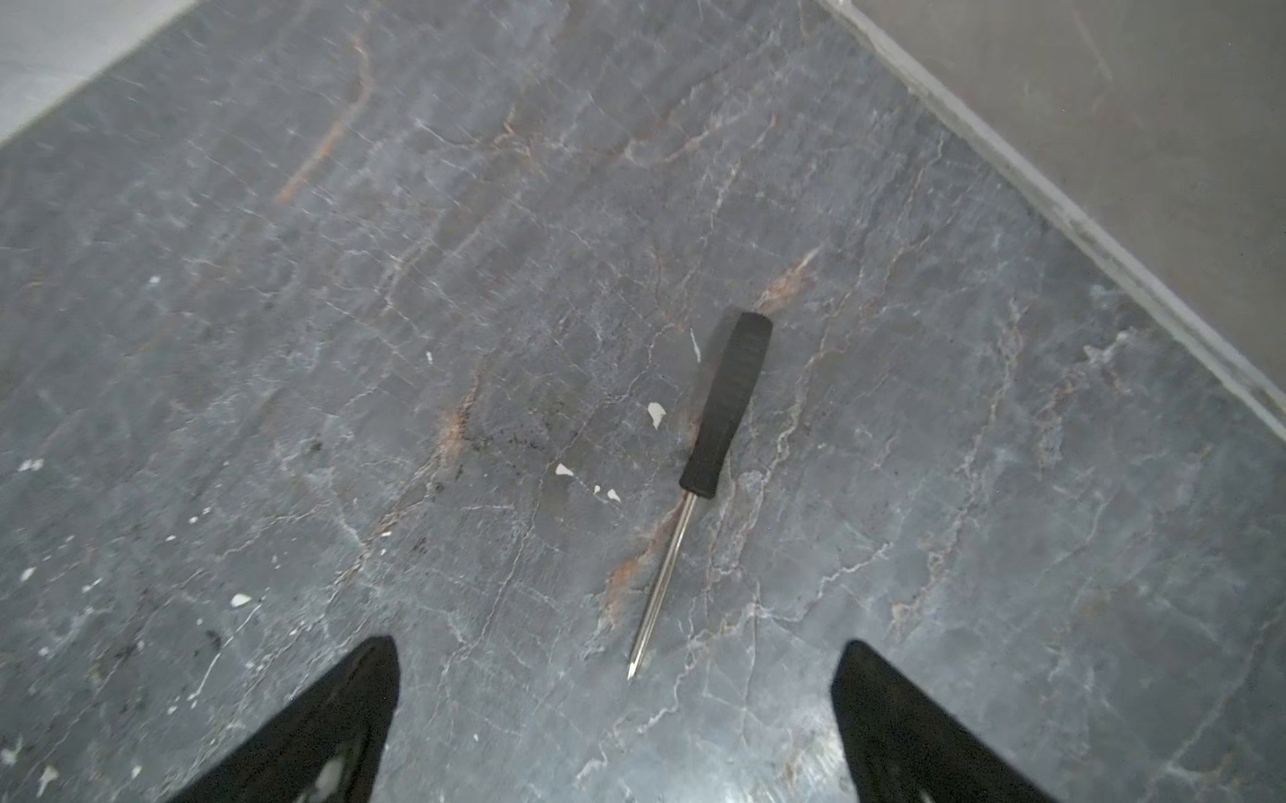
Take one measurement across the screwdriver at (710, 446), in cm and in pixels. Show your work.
Physical size ≈ 14.6 cm
Opposite edges: (627, 670), (759, 315)
Size in pixels = sqrt((759 - 627)^2 + (670 - 315)^2) = 379 px
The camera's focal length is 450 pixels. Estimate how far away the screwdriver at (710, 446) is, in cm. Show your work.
Depth = focal length * physical size / size in pixels = 450 * 14.6 / 379 = 17.3 cm
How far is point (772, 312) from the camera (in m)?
0.202
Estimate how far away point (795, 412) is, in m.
0.192
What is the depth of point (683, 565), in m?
0.185
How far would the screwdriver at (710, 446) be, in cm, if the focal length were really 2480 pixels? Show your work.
Depth = focal length * physical size / size in pixels = 2480 * 14.6 / 379 = 95.5 cm
